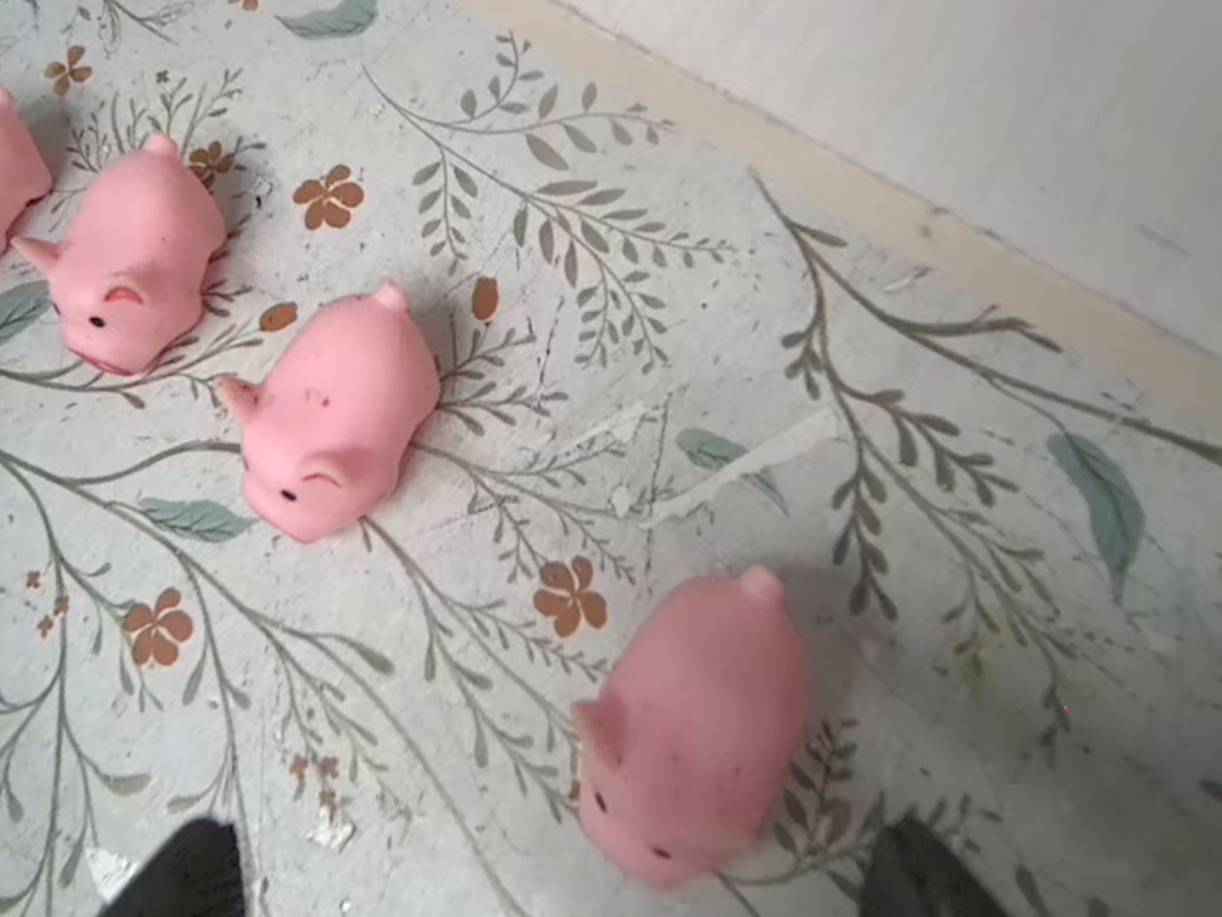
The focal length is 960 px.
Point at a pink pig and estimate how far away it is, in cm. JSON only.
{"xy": [694, 722], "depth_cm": 14.7}
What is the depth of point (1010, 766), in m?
0.158
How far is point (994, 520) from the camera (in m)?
0.171
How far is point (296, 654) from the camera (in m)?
0.192
